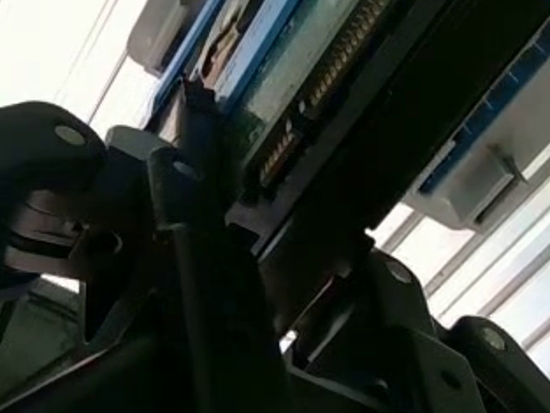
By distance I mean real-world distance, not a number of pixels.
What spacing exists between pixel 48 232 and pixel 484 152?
0.966ft

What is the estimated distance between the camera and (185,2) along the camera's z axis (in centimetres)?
31.0

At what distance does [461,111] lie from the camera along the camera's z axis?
4.56 inches

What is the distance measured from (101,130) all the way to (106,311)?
0.857 ft

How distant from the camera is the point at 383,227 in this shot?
39.5 cm

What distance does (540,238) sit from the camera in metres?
0.41

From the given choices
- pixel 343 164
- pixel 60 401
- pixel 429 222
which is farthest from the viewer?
pixel 429 222

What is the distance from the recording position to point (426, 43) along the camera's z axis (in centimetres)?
11.1

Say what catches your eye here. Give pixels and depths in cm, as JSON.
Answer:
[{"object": "disk", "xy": [352, 44], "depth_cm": 11.4}]

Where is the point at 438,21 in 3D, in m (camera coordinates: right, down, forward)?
(0.025, -0.028, 0.109)

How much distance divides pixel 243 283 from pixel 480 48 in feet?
0.17

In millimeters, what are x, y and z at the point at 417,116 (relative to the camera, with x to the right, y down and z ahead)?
(23, -15, 116)

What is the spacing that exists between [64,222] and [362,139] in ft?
0.17

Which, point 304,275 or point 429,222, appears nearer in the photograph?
point 304,275

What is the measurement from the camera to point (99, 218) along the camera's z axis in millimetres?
109

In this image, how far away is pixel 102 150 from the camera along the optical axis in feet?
0.36

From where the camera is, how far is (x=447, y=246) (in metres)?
0.41

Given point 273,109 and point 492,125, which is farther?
point 492,125
